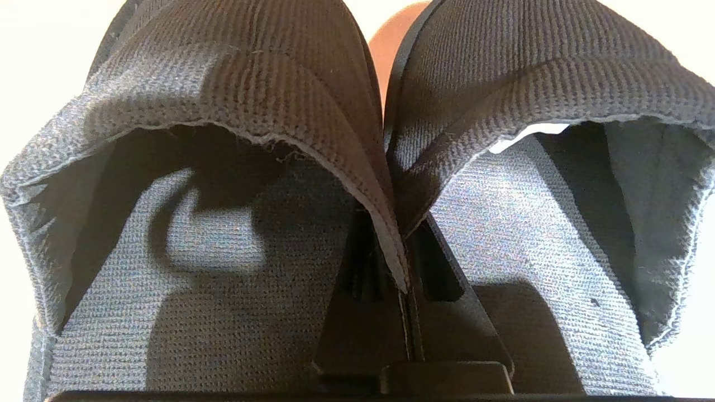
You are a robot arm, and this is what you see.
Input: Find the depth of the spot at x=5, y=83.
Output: About 305 millimeters from the camera.
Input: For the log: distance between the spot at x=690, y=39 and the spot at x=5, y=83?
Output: Roughly 560 millimeters.
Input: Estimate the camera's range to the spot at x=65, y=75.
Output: The camera is 302 millimeters from the spot at x=65, y=75.
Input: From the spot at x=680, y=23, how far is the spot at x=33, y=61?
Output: The distance is about 522 millimeters.
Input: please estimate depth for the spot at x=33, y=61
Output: Depth: 300 millimeters.
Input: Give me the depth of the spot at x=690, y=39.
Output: I'd say 276 millimeters.
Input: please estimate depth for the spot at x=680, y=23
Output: Somewhere near 274 millimeters.
